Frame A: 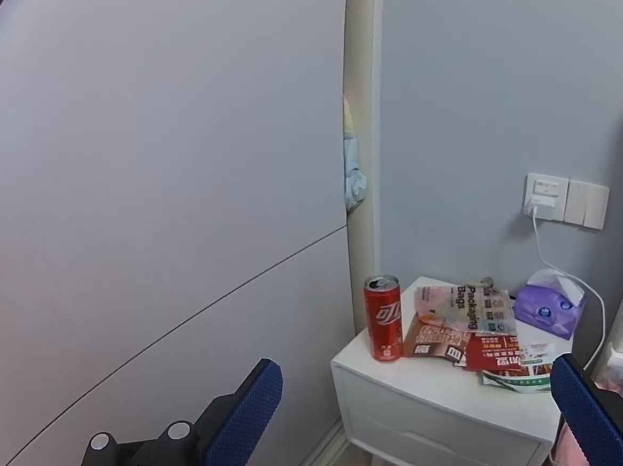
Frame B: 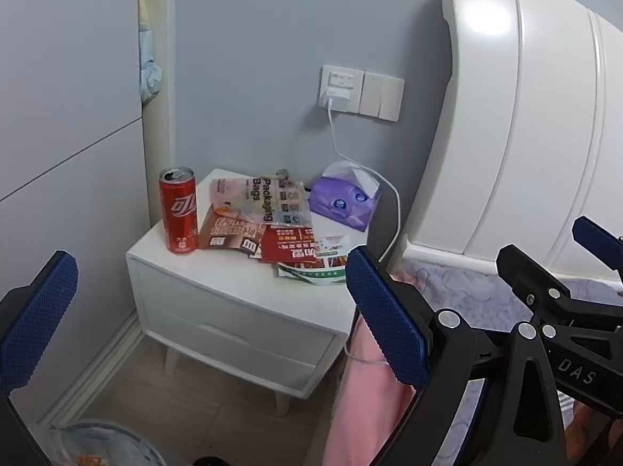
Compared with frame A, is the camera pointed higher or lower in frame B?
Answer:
Lower
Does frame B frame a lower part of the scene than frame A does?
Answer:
Yes
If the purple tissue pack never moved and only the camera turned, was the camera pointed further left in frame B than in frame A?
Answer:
No
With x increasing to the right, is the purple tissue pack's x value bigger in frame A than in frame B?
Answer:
Yes
